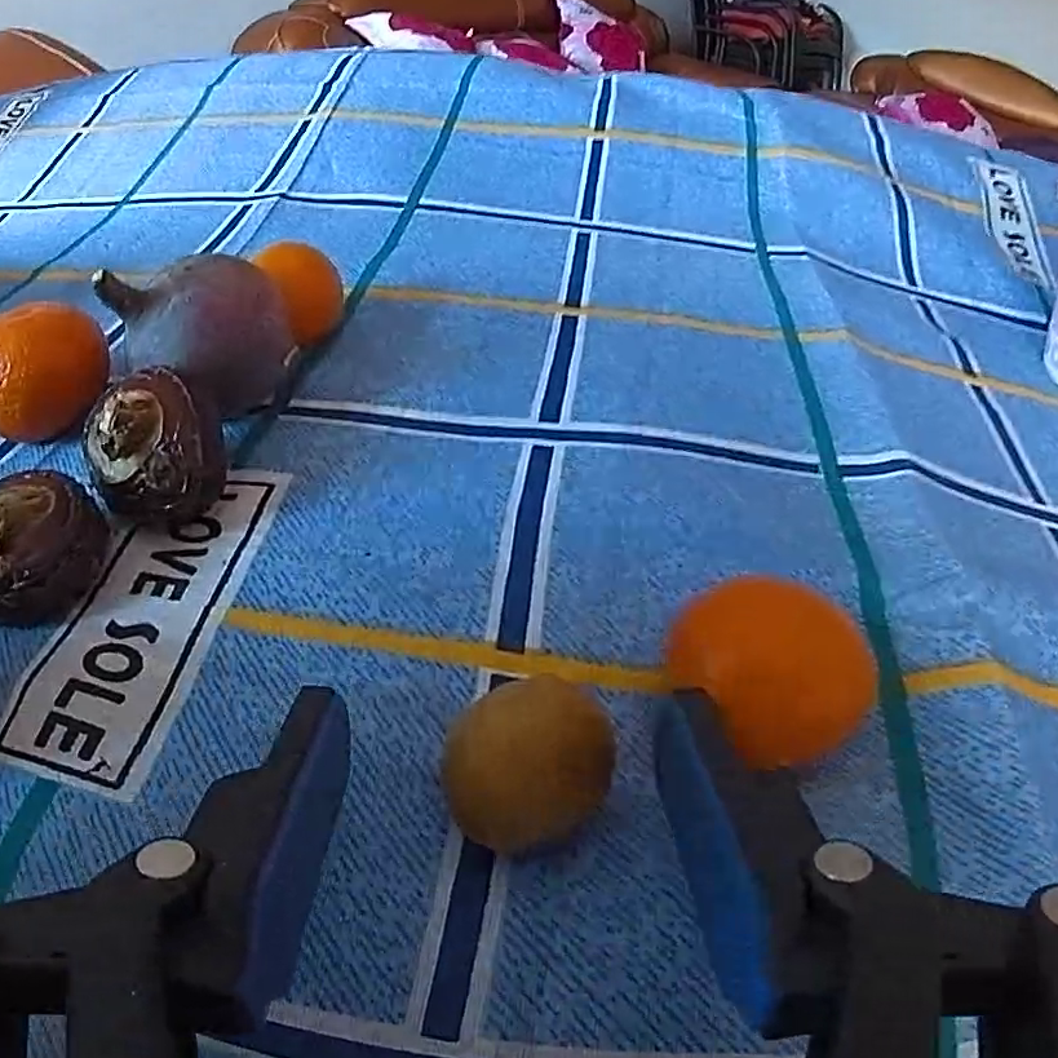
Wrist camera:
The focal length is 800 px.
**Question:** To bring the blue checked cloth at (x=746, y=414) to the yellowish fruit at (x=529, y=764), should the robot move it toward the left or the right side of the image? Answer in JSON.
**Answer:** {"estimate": "left"}

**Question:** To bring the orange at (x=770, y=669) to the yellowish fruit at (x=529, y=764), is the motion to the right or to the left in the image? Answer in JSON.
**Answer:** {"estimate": "left"}

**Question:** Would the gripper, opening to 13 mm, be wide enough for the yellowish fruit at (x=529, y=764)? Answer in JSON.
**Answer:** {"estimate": false}

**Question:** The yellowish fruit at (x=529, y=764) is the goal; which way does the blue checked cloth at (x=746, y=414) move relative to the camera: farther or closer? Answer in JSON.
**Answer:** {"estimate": "closer"}

